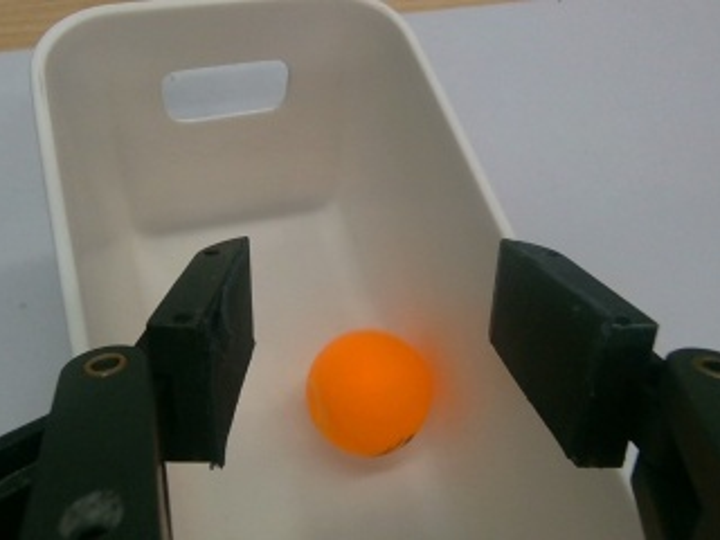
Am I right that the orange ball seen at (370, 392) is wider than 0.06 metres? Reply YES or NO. NO
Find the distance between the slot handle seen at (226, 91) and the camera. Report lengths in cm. 25.0
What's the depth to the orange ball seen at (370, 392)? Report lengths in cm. 16.2
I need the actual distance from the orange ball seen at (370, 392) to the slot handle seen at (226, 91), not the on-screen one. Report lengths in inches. 6.8
